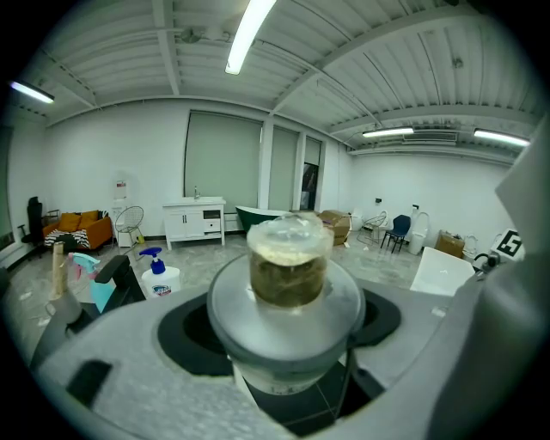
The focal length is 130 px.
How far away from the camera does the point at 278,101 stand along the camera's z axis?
2.037m

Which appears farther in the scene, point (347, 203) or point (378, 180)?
point (347, 203)

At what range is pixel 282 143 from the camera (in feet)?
9.555

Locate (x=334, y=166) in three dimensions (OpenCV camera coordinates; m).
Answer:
(1.739, -1.607, 3.641)

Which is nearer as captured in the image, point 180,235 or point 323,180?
point 180,235

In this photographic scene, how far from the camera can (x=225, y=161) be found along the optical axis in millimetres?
2436

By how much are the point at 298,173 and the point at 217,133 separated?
2082 mm

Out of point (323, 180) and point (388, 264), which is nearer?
point (388, 264)

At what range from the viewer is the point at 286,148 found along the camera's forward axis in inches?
117.83

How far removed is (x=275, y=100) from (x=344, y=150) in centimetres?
273.1

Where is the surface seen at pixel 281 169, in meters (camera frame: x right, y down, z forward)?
(0.086, -1.203, 3.073)

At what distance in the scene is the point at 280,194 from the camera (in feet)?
10.561

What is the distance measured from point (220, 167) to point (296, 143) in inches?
78.40

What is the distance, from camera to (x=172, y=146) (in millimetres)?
1804

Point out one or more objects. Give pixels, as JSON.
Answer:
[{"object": "bottle", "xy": [288, 275]}]

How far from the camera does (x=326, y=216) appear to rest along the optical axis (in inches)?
107.34

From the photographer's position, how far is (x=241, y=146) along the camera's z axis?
2.502 metres

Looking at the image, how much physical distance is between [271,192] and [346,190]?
2732mm
